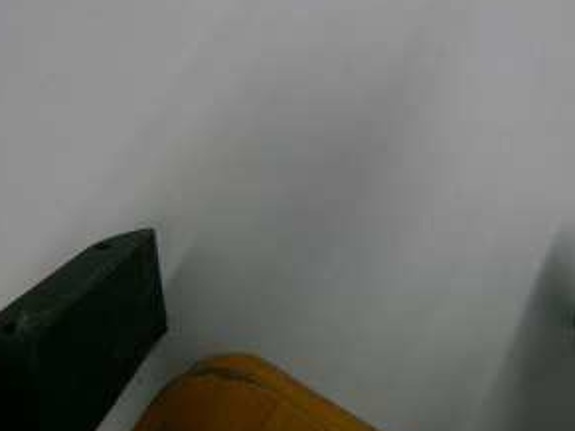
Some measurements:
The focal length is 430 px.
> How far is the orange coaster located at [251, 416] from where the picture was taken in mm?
84
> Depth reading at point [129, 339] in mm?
76
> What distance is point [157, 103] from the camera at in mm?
114
